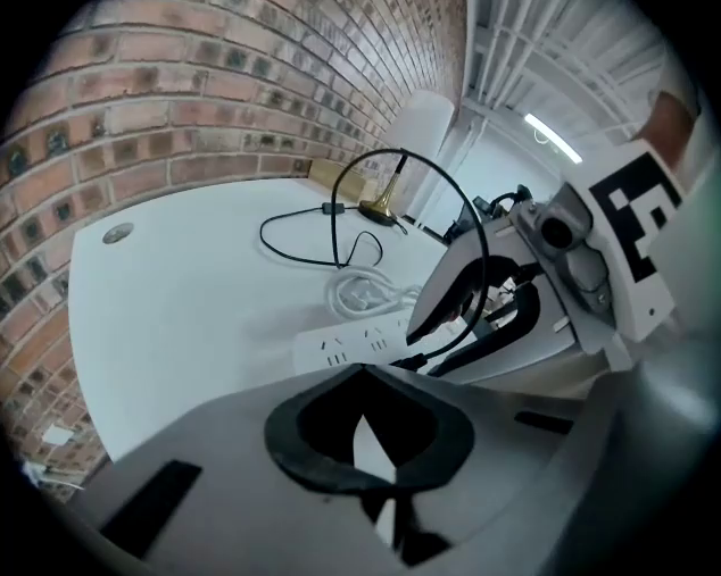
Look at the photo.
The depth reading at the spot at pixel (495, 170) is 223 cm.
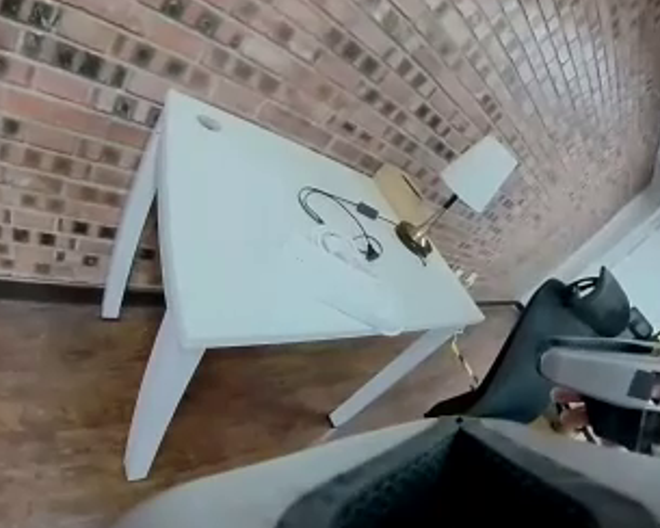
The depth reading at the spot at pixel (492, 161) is 73 cm.
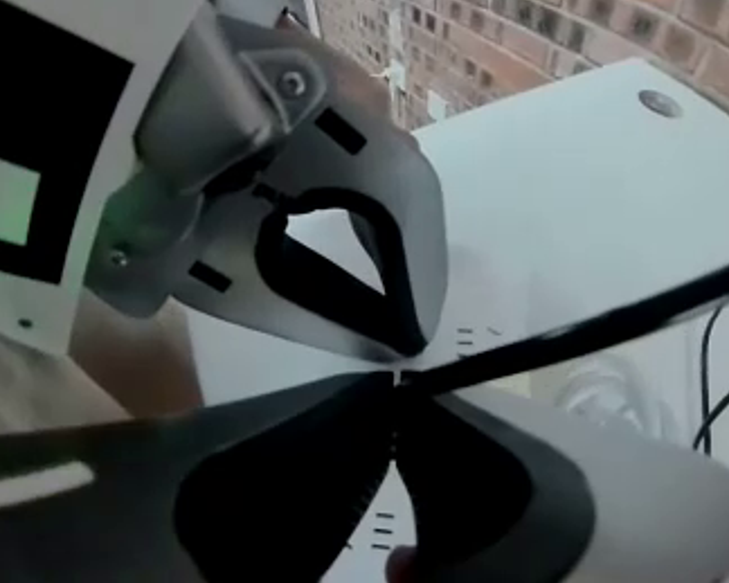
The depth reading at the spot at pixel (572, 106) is 27 cm.
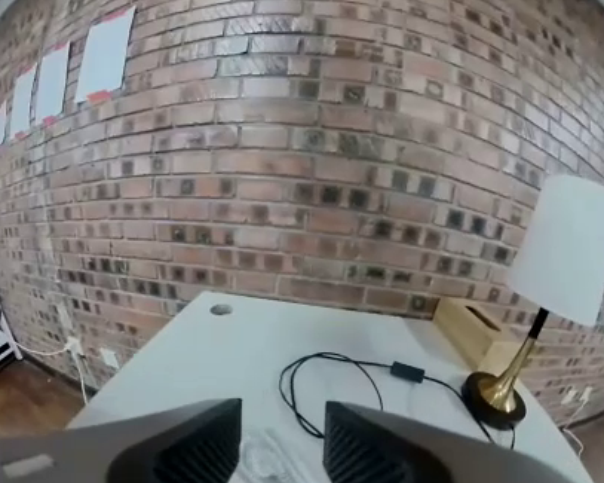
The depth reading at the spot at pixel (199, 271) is 59 cm.
